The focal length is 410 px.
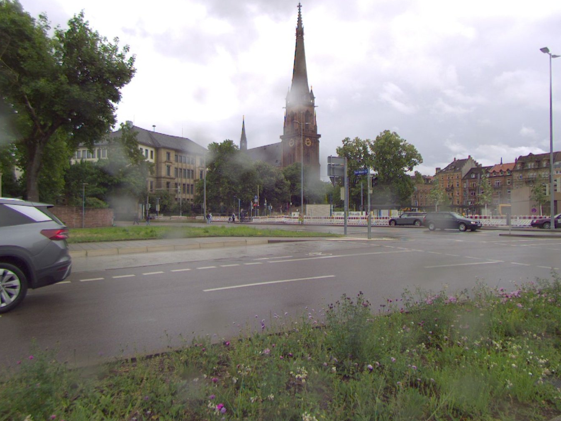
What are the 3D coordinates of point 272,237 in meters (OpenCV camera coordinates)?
(-0.35, 1.07, 17.15)

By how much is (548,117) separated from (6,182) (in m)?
74.2

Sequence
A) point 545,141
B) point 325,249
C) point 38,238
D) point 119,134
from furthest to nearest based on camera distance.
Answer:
point 119,134
point 545,141
point 325,249
point 38,238

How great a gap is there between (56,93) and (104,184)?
135 feet

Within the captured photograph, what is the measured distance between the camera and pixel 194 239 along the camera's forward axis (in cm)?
1536

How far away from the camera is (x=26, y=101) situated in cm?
2052

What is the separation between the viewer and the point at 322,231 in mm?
22393

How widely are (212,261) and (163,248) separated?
461cm

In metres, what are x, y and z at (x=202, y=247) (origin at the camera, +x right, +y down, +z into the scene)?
(-3.00, 1.36, 15.49)

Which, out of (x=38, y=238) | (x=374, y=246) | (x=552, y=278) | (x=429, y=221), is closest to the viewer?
(x=38, y=238)

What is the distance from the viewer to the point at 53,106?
56.5 feet

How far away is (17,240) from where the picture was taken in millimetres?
5712

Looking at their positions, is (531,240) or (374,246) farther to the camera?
(374,246)

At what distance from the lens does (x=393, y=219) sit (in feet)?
139

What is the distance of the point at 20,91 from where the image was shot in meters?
16.5

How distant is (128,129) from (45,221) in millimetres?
62810

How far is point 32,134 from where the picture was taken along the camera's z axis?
63.5ft

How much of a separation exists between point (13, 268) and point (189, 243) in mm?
9493

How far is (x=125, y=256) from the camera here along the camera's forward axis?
13852 millimetres

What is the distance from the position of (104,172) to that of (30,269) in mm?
54290

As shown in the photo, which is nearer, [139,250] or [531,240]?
[531,240]

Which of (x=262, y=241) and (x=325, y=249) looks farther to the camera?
(x=262, y=241)

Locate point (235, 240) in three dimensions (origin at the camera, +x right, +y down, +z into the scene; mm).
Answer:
(-1833, 1156, 16257)
